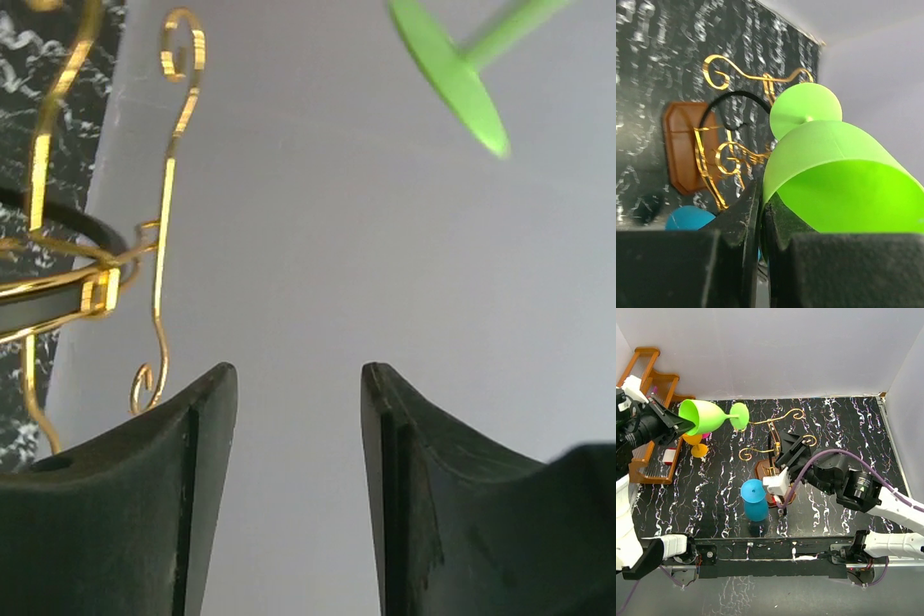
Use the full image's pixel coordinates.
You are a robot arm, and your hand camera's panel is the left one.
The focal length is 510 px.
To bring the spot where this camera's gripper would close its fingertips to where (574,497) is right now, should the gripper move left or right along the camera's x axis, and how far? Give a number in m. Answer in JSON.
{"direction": "right", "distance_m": 0.023}

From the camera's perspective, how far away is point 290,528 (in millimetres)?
721

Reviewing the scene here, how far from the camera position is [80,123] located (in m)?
0.638

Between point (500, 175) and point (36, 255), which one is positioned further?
point (500, 175)

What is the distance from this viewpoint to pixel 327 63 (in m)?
0.685

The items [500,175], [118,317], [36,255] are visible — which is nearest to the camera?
[36,255]

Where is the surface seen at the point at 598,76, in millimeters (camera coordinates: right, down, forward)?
(384, -306, 649)

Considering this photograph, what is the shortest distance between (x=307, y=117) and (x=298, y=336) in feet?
0.988

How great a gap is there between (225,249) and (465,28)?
1.440ft

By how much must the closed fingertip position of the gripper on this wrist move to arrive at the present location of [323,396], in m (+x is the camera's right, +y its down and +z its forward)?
(0.025, 0.107, 0.561)

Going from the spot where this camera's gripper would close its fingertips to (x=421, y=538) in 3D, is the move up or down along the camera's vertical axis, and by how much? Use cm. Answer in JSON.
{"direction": "down", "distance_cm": 1.9}

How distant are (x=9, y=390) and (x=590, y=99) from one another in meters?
0.833

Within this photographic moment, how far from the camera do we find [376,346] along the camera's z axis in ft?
2.297

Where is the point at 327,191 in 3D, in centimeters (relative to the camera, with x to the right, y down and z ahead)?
(2.8, -15.9, 69.4)

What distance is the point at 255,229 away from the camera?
2.310 ft

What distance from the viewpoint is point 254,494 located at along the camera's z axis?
724 millimetres

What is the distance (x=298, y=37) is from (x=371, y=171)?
206mm

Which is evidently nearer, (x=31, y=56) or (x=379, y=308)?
(x=31, y=56)

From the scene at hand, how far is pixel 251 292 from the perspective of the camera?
70.9 centimetres

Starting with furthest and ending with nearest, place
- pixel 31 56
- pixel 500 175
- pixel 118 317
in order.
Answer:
pixel 118 317
pixel 500 175
pixel 31 56

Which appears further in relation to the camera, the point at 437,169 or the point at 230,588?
the point at 230,588

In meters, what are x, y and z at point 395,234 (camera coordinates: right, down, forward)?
(0.119, -0.101, 0.690)

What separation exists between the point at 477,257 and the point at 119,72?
548mm

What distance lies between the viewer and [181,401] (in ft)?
0.372

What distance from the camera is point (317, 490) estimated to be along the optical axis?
71.6 cm

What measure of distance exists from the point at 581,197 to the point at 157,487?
72.0cm

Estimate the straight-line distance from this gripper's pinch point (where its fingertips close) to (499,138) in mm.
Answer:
120
